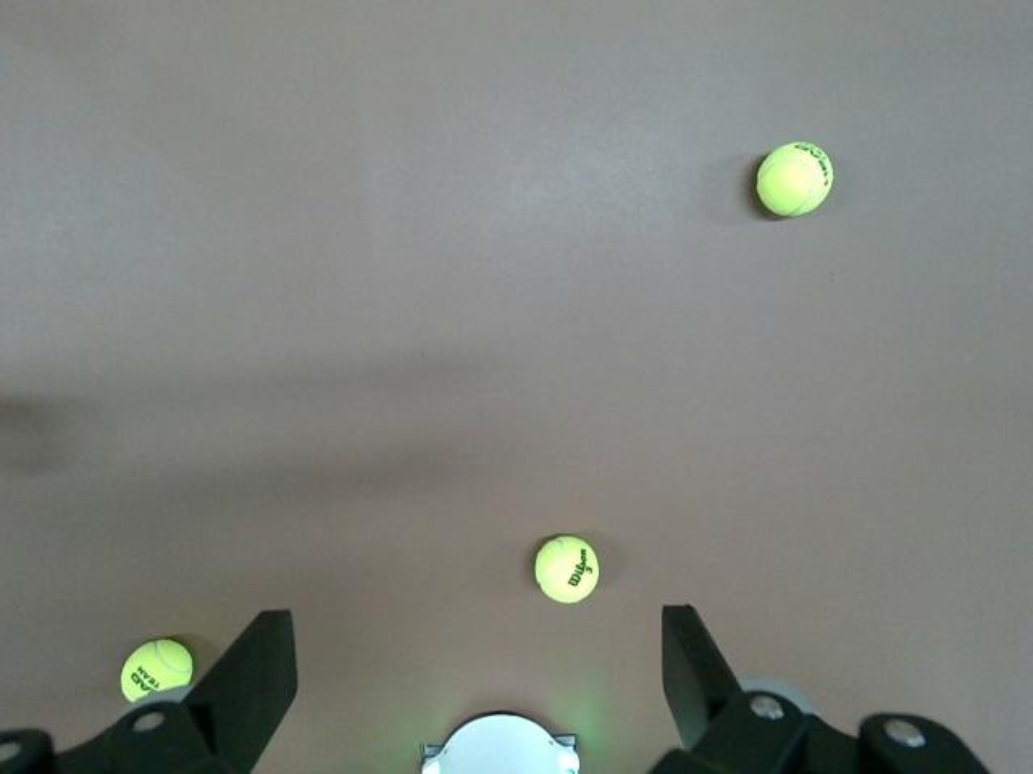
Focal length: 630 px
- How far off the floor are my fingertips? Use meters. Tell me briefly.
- To bring its tips level with the floor, the hand must descend 0.494 metres.
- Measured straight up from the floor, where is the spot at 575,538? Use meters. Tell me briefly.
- Measured up from the floor, the spot at 575,538 is at 0.020 metres.
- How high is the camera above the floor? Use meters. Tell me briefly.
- The camera is 0.640 metres above the floor.
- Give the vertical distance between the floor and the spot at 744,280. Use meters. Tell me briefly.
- Relative to the floor, the height of the spot at 744,280 is 0.000 metres.
